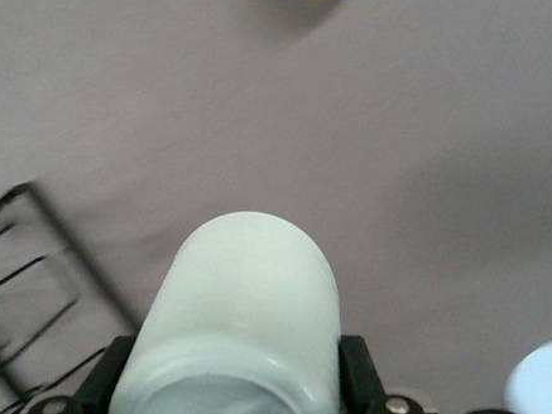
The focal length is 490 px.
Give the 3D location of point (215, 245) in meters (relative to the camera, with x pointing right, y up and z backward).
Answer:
(-0.021, -0.013, -0.170)

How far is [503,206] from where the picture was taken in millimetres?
339

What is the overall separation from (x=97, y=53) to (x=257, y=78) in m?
0.116

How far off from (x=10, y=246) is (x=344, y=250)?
10.33 inches

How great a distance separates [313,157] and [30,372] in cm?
29.8

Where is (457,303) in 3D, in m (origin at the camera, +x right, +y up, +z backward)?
(0.131, -0.070, -0.359)

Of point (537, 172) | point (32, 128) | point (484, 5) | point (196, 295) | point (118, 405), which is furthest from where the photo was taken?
point (32, 128)

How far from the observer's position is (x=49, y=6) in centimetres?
33.7

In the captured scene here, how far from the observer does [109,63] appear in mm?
342

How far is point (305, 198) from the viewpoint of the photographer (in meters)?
0.351

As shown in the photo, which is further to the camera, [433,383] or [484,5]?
[433,383]

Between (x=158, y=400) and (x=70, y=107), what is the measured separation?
0.294 meters

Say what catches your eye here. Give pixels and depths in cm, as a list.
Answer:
- cup [234,367]: 11.3 cm

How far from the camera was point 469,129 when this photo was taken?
329mm

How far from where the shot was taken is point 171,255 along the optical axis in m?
0.372

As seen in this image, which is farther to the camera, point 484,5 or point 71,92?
point 71,92

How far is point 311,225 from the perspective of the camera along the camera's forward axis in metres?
0.355

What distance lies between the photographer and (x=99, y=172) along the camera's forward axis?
362 millimetres
